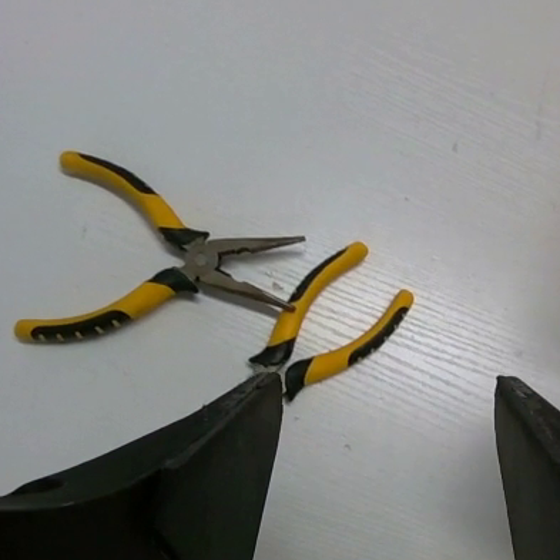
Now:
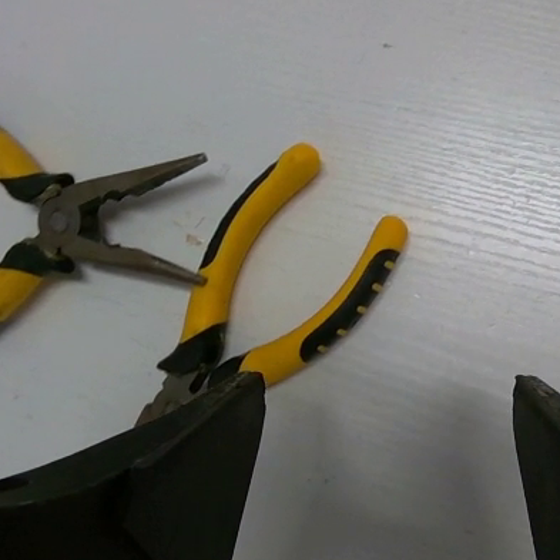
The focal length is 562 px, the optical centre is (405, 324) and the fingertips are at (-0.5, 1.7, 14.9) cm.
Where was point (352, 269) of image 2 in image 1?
[382, 315]
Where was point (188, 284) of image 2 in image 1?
[280, 310]
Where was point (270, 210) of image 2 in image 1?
[335, 274]
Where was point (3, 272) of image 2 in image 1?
[152, 285]
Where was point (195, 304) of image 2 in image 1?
[284, 322]
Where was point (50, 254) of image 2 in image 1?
[191, 279]
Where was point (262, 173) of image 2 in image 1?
[336, 252]
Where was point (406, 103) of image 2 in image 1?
[415, 231]
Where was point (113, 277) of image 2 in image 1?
[217, 302]
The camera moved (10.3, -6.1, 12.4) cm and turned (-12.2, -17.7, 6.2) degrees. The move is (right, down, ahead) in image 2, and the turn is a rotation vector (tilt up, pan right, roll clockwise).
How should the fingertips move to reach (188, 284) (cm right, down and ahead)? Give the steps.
Match in image 1: (280, 310)
Lens distortion: small
Corrected for the turn = (280, 310) rotated by (12.2, 17.7, -6.2) degrees = (448, 193)
Disparity in x = 448 - 188 = 260 px
Pixels from centre = 448 - 405 = 43 px
Depth = (focal length · move right - pixels from centre · move ahead) / disparity = (562 · 10.3 - 43 · 12.4) / 260 = (5788.6 - 533.2) / 260 = 5255.4 / 260 = 20.2 cm
Right of the camera = (x - centre x) · depth / focal length = (188 - 405) · 20.2 / 562 = -7.8 cm
Down from the camera = (y - centre y) · depth / focal length = (284 - 324) · 20.2 / 562 = -1.4 cm
Offset = (right, down, depth) - fingertips = (-7.8, -1.4, 20.2) - (-0.5, 1.7, 14.9) = (-7.3, -3.1, 5.3) cm
Between the fingers? no
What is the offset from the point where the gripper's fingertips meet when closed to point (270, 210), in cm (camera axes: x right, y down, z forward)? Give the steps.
Match in image 1: (335, 274)
Lens distortion: small
Corrected for the turn = (335, 274) rotated by (12.2, 17.7, -6.2) degrees = (499, 146)
Disparity in x = 499 - 270 = 229 px
Pixels from centre = 499 - 405 = 94 px
Depth = (focal length · move right - pixels from centre · move ahead) / disparity = (562 · 10.3 - 94 · 12.4) / 229 = (5788.6 - 1165.6) / 229 = 4623 / 229 = 20.2 cm
Right of the camera = (x - centre x) · depth / focal length = (270 - 405) · 20.2 / 562 = -4.9 cm
Down from the camera = (y - centre y) · depth / focal length = (210 - 324) · 20.2 / 562 = -4.1 cm
Offset = (right, down, depth) - fingertips = (-4.9, -4.1, 20.2) - (-0.5, 1.7, 14.9) = (-4.4, -5.8, 5.3) cm
Between the fingers? no
